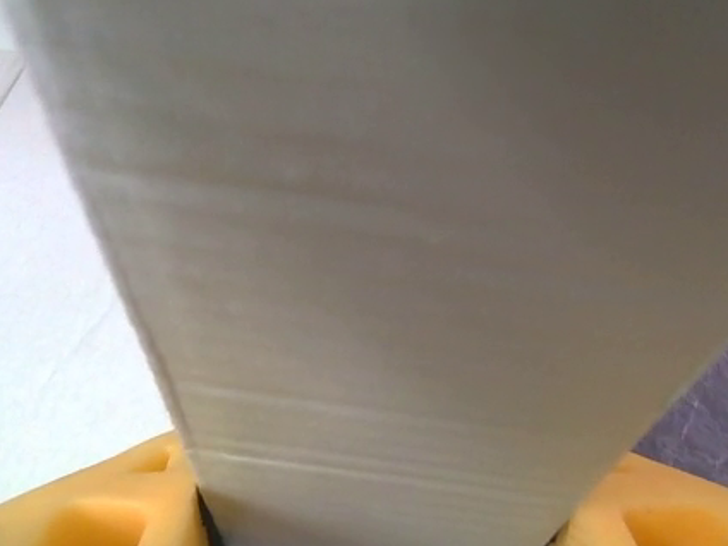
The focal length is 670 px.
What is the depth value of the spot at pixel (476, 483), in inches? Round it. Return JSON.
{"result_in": 3}
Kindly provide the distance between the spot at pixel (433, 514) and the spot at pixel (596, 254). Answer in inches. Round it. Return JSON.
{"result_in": 2}
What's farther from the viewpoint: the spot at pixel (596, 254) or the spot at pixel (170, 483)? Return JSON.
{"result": "spot at pixel (170, 483)"}
